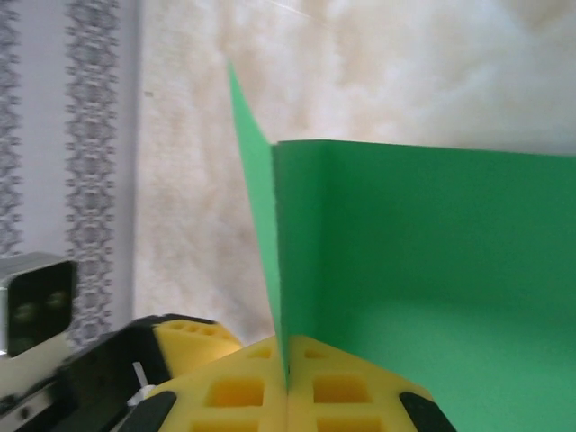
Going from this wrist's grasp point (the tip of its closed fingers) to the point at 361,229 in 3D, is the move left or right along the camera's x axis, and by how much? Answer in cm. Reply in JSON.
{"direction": "right", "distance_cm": 3.3}

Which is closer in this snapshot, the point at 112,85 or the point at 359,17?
the point at 359,17

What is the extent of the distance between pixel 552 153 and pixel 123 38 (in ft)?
2.047

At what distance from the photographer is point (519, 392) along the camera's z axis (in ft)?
0.391

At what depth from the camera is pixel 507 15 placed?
0.385ft

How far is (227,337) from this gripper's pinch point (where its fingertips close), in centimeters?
13.5

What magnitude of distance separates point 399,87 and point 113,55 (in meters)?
0.554

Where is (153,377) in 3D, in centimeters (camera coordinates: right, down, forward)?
(-8.6, 10.1, 22.5)

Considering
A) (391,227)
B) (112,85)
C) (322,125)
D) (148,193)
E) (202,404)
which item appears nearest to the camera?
(202,404)

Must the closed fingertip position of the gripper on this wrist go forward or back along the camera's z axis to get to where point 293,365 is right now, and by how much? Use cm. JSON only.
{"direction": "back", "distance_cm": 2.0}

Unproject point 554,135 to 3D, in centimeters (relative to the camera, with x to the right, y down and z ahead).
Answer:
(8.1, -2.6, 10.6)

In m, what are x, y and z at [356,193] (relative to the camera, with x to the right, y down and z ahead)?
(0.031, -0.012, 0.162)

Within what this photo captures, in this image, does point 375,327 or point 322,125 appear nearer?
point 375,327

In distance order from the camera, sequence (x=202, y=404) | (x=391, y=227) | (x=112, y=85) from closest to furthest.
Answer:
(x=202, y=404) < (x=391, y=227) < (x=112, y=85)

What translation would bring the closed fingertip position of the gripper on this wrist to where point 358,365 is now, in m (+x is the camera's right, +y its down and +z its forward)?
(0.014, -0.005, -0.021)

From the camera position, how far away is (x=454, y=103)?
13.3cm

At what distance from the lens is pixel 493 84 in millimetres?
121

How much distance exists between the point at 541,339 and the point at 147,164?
515mm

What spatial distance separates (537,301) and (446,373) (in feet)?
0.150

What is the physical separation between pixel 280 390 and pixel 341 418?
1.2 cm

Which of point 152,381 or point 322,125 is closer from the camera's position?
point 322,125

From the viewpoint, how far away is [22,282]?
0.154 metres

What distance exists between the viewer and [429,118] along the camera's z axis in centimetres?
14.1

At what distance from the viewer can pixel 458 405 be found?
0.445 feet

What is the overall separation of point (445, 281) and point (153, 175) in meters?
0.441

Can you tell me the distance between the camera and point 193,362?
0.707ft

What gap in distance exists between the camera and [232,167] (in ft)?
0.941
